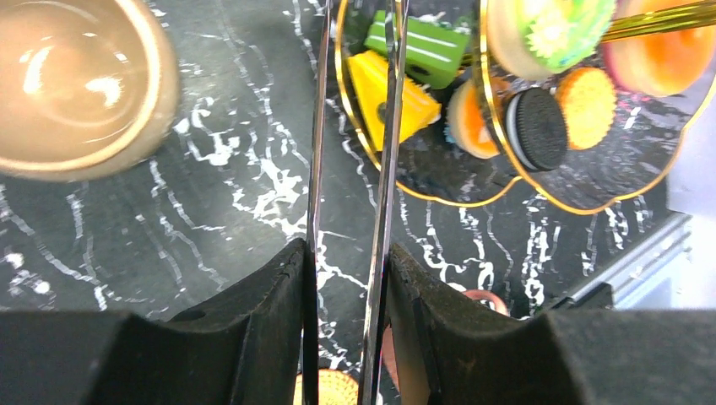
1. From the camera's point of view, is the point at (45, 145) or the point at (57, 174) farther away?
The point at (45, 145)
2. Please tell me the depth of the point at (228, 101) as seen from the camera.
24.7 cm
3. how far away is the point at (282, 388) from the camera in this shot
9.6 cm
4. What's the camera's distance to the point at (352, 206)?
30.3 cm
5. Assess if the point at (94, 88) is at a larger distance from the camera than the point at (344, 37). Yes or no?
No
